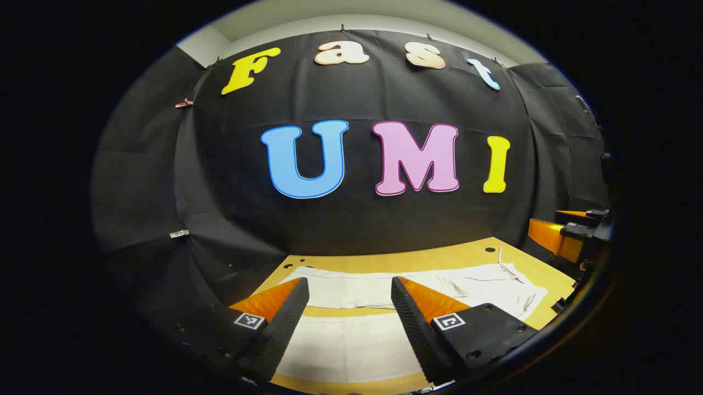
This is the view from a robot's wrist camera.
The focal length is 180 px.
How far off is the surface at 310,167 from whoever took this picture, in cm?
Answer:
60.4
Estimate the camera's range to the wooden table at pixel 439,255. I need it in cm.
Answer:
69.0
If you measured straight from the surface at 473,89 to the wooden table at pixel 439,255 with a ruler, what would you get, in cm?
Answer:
90.9
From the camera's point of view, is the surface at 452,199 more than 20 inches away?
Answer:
yes
